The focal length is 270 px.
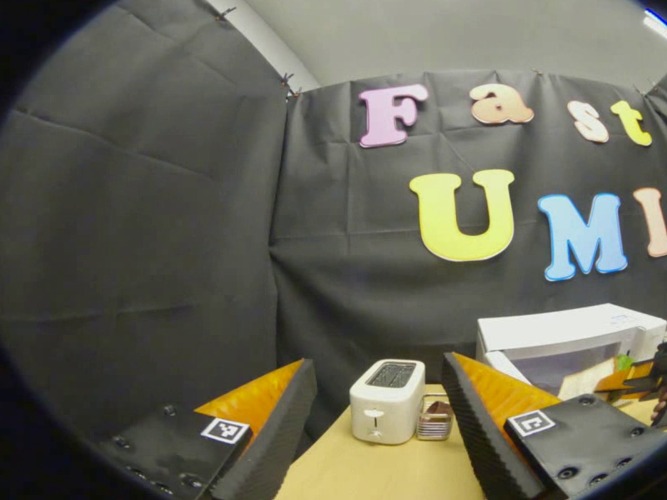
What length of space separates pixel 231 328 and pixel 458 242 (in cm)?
75.2

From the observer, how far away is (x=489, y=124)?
801 millimetres

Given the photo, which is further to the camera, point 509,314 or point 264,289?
point 264,289

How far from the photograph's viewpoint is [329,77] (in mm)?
2307

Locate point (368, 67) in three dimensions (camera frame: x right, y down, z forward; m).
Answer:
(0.277, -2.088, 2.073)

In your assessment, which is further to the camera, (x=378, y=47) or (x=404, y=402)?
(x=378, y=47)

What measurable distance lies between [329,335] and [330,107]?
1.084 metres

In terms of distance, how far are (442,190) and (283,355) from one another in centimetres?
87.4

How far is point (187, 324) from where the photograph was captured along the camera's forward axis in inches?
23.12

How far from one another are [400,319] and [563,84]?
4.762 ft

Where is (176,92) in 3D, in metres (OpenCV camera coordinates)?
(-0.504, -0.521, 0.567)

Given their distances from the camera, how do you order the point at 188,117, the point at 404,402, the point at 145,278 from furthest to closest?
1. the point at 188,117
2. the point at 145,278
3. the point at 404,402

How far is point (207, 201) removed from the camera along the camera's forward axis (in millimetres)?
704

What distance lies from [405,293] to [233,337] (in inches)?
21.35

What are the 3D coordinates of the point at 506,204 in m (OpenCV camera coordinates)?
(0.565, -0.168, 0.732)

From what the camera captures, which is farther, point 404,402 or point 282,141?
point 282,141

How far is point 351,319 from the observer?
2.731 ft

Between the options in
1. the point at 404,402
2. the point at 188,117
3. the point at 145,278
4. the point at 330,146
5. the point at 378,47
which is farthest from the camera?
the point at 378,47

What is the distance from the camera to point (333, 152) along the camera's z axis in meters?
0.997

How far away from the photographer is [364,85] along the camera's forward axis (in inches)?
41.44

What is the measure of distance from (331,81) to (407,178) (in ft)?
7.817

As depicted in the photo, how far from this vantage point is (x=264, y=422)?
0.265 ft

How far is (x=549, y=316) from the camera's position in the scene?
526mm
